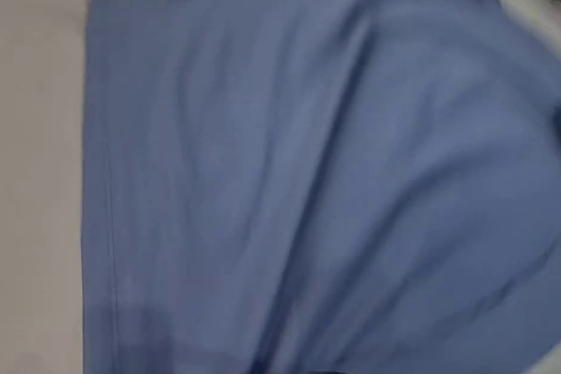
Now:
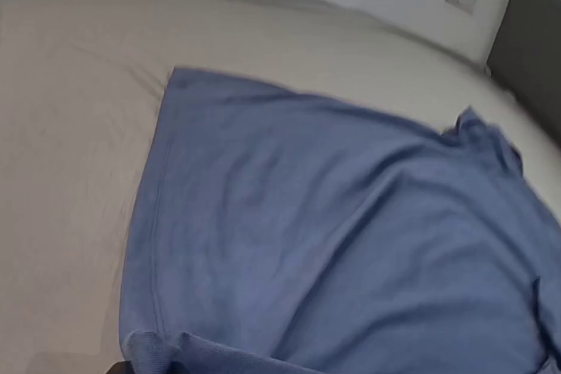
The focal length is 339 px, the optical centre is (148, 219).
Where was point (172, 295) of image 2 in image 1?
[152, 236]
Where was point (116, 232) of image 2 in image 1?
[71, 186]
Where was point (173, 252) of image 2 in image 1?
[140, 185]
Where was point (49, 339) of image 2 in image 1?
[35, 332]
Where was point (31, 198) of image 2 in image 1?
out of view
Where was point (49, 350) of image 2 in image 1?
[38, 344]
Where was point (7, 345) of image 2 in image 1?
out of view
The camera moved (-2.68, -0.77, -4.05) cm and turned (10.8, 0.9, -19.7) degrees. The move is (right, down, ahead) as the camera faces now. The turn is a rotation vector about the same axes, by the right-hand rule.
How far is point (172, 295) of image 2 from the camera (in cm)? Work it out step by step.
Same point in image 1: (152, 236)
Lens distortion: small
Corrected for the turn = (152, 236) rotated by (-10.8, -0.9, 19.7) degrees = (130, 300)
Shift in x = 130 − 172 = -42 px
Pixels from centre = 130 − 148 = -18 px
Depth = (focal length × move right − pixels from centre × move ahead) ÷ shift = (339 × (-2.68) − (-18) × (-4.05)) ÷ (-42) = (-908.52 − 72.9) ÷ (-42) = -981.42 ÷ (-42) = 23.4 cm
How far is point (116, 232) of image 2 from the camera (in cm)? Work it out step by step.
Same point in image 1: (71, 186)
Lens distortion: small
Corrected for the turn = (71, 186) rotated by (-10.8, -0.9, 19.7) degrees = (71, 224)
Shift in x = 71 − 116 = -45 px
Pixels from centre = 71 − 148 = -77 px
Depth = (focal length × move right − pixels from centre × move ahead) ÷ shift = (339 × (-2.68) − (-77) × (-4.05)) ÷ (-45) = (-908.52 − 311.85) ÷ (-45) = -1220.37 ÷ (-45) = 27.1 cm
